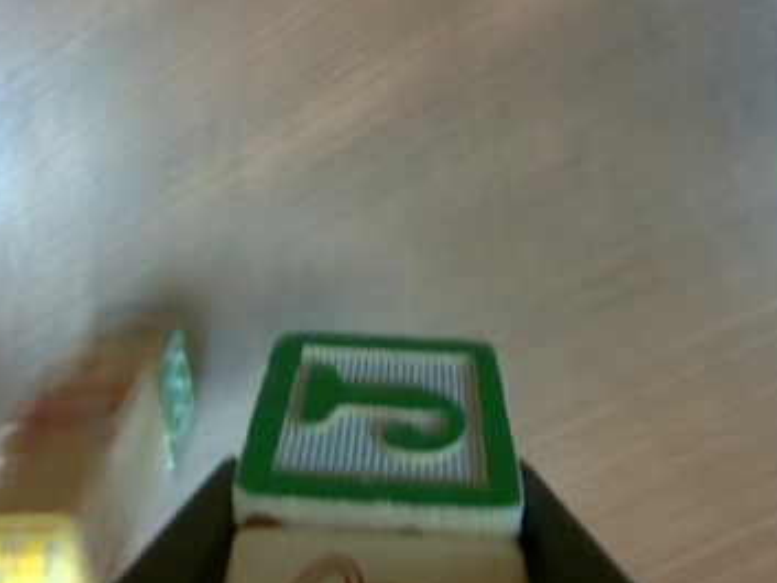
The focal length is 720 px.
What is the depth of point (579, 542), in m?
0.069
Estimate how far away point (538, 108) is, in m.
0.203
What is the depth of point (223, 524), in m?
0.073
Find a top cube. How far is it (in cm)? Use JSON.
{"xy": [379, 445], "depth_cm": 7.7}
